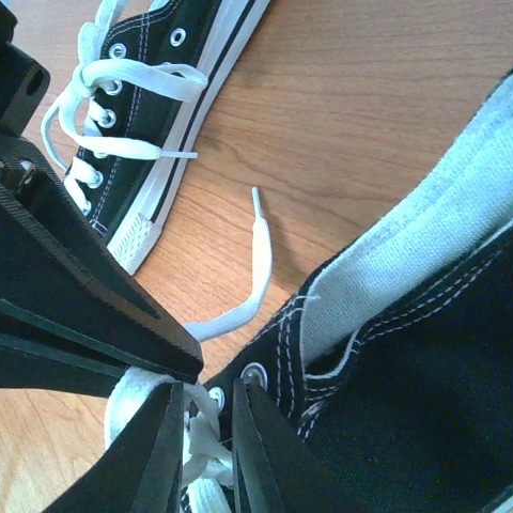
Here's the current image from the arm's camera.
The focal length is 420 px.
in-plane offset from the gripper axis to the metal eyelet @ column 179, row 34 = left by 0.016 m / up by 0.081 m
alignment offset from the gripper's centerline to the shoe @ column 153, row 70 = left by 0.025 m / up by 0.066 m
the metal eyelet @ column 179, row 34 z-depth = 0.208 m
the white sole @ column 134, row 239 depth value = 0.222 m
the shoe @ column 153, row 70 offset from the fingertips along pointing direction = 0.130 m
